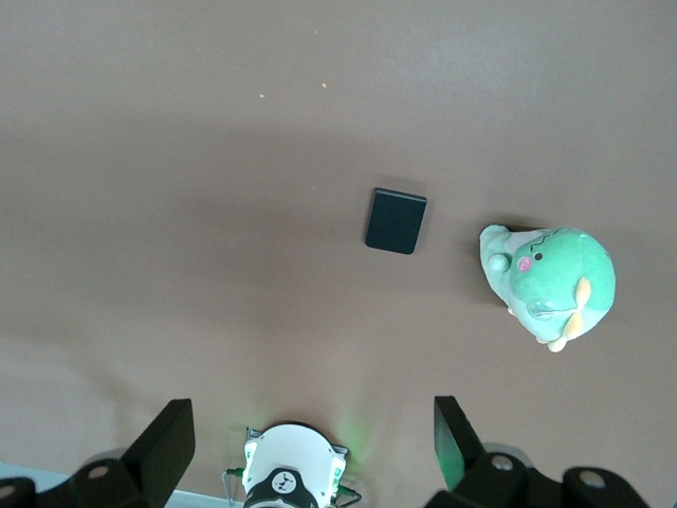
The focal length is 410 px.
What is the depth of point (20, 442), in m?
0.830
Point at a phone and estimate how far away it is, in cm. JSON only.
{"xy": [397, 221], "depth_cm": 56.8}
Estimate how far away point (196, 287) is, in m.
0.650
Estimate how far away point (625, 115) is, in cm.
49.8
